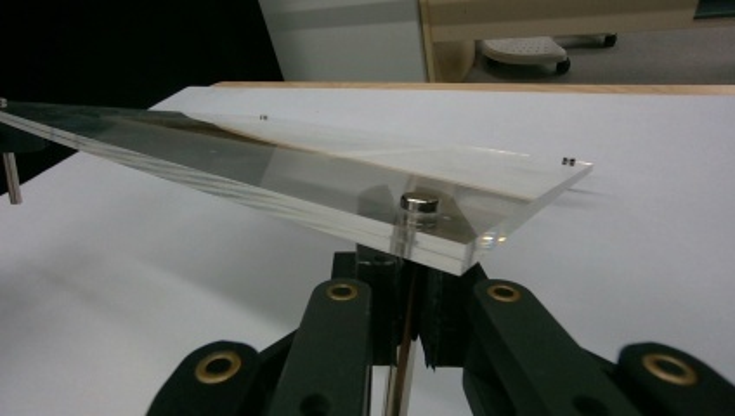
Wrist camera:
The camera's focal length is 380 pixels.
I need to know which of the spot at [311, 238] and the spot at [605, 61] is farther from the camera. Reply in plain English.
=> I'd go with the spot at [605, 61].
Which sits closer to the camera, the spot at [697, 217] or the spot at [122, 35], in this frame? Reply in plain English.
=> The closer one is the spot at [697, 217].
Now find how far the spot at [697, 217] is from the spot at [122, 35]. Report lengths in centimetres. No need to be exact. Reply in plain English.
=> The distance is about 128 cm.
